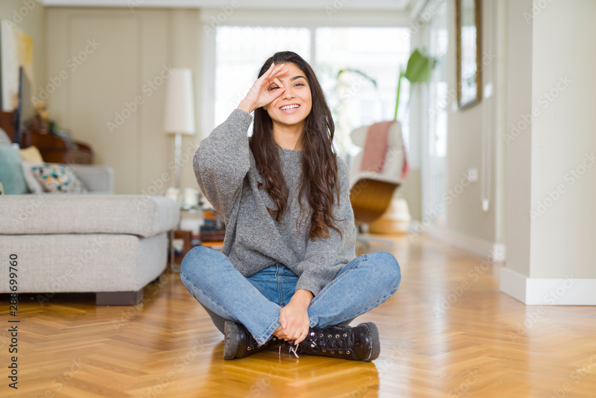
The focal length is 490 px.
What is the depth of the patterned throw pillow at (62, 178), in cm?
329.7
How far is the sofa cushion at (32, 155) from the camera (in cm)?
367.4
